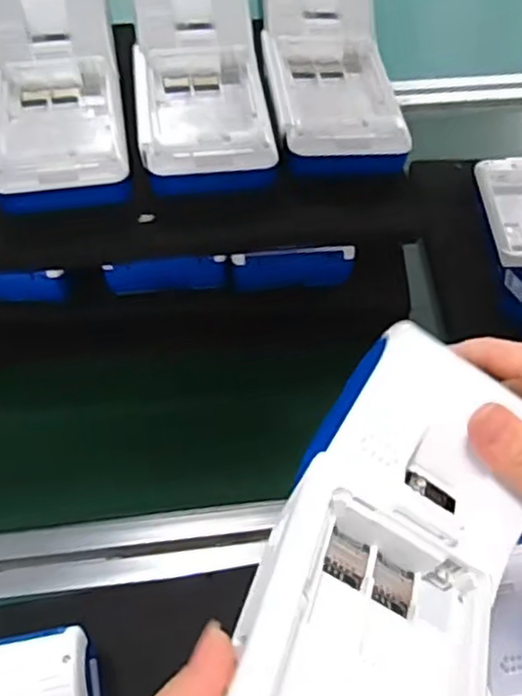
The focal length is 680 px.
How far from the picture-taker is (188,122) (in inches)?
17.67

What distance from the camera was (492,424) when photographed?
0.22 meters

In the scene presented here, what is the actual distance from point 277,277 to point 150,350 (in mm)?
126

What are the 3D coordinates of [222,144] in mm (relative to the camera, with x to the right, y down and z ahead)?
(-22, -117, 417)

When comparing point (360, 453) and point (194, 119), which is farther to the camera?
point (194, 119)

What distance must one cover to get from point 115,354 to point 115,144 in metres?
0.15

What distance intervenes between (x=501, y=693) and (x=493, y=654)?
0.065 ft

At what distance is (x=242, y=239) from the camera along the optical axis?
433 millimetres

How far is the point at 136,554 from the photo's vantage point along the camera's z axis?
41.2 cm

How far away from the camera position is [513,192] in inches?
22.61

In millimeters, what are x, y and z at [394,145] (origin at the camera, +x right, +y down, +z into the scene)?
(82, -122, 430)

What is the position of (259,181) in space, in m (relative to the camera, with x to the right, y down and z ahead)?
(0.000, -0.099, 0.427)

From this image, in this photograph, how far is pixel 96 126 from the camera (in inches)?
17.09

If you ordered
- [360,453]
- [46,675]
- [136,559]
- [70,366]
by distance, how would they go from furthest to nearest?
[70,366] > [136,559] > [46,675] > [360,453]

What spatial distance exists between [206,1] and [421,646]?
43.3 centimetres

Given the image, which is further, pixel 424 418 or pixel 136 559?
pixel 136 559

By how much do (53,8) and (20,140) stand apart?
0.11 metres

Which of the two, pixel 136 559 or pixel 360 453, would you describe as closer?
pixel 360 453

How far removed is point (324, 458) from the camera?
0.23m

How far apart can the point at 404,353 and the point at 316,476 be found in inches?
2.23

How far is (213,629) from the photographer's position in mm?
174

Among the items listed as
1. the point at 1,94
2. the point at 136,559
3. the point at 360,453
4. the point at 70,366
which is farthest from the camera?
the point at 70,366

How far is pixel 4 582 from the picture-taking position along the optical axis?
38.9 cm
